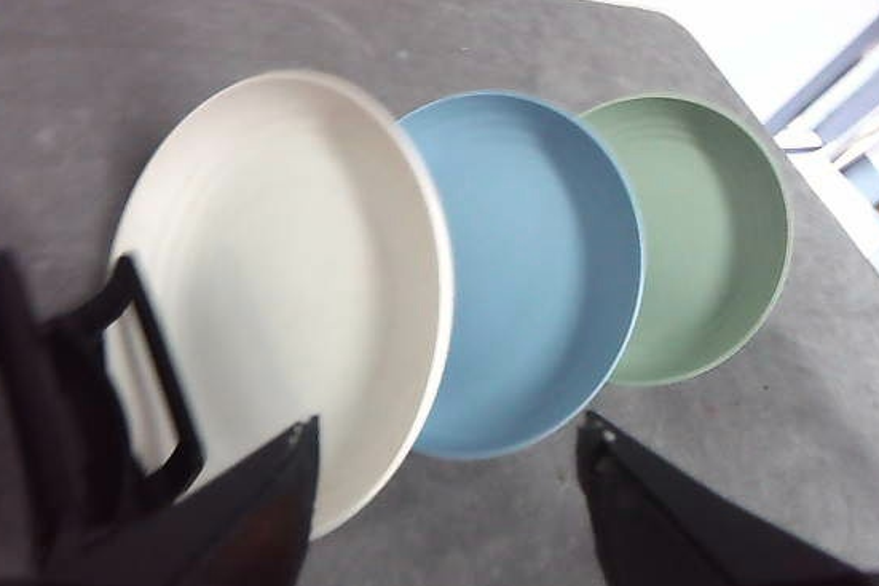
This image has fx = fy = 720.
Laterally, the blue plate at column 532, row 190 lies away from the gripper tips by 4.5 cm right.
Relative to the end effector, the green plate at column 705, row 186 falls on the right.
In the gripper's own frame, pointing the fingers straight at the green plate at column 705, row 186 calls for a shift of 17.1 cm right and 3.2 cm down.
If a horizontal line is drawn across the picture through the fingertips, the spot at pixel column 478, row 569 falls below it.
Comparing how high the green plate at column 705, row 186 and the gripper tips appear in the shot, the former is higher.
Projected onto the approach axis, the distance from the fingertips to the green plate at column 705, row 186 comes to 36.8 cm.
